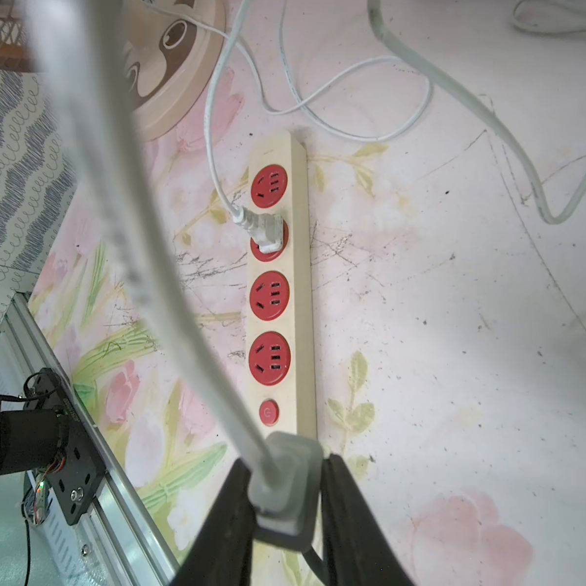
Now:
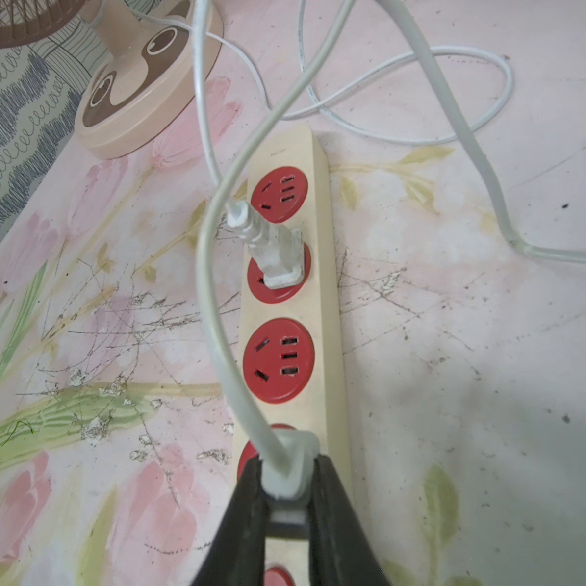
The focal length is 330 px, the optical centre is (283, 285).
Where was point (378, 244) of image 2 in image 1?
[336, 217]
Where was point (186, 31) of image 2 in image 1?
[194, 25]
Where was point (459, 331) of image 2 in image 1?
[378, 275]
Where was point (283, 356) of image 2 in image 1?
[272, 294]
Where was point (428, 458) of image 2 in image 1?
[354, 347]
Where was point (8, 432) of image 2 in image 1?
[104, 350]
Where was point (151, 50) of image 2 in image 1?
[167, 44]
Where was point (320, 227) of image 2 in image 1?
[296, 209]
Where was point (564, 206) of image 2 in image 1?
[446, 192]
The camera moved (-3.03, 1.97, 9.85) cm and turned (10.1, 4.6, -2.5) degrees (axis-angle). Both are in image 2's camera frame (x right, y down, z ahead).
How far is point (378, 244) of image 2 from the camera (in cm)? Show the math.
In image 1: (336, 217)
Lens distortion: small
With the camera's turn undone = (336, 217) rotated by (-10.1, -4.6, 2.5) degrees = (310, 278)
Parallax in x = 310 - 378 = -68 px
Pixels from centre = 310 - 283 = 27 px
Depth = (focal length · move right - pixels from centre · move ahead) / parallax = (330 · (-3.03) - 27 · 9.85) / (-68) = (-999.9 - 265.95) / (-68) = -1265.85 / (-68) = 18.6 cm
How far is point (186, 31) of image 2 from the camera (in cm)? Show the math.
In image 1: (194, 25)
Lens distortion: small, but non-square pixels can throw off triangulation
Estimated depth ≈ 34.7 cm
